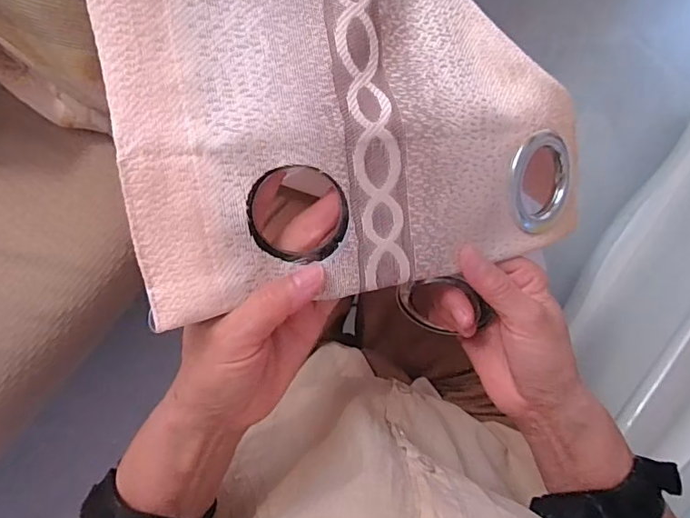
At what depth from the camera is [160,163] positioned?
233 mm

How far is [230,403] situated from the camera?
0.263m

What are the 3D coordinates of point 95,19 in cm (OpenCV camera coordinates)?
(-10.8, -10.4, 22.5)

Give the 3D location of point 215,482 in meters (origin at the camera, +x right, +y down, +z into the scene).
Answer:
(-0.075, 0.130, 0.302)

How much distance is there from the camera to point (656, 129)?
86.2 cm

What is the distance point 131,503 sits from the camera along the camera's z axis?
28.5 cm

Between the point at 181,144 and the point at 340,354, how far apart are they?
0.837ft

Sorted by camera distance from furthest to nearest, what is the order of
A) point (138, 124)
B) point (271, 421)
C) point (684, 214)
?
point (684, 214) → point (271, 421) → point (138, 124)

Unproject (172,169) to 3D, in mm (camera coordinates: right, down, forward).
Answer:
(-78, -41, 235)

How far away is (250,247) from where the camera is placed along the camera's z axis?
0.252 m

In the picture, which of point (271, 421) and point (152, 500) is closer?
point (152, 500)

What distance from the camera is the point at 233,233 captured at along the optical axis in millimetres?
245

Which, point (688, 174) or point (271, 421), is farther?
point (688, 174)

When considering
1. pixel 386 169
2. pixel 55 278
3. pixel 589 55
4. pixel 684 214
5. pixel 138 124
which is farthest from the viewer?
pixel 589 55

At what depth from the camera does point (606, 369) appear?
68.4 cm

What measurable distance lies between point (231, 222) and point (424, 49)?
14.3cm

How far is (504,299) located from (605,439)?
11.0 centimetres

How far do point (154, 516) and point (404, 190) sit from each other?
22.6 cm

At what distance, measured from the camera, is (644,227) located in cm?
77.8

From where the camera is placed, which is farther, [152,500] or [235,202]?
[152,500]

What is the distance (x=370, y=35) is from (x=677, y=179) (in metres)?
0.724

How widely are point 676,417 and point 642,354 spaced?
0.116m

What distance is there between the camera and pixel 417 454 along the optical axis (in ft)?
0.942
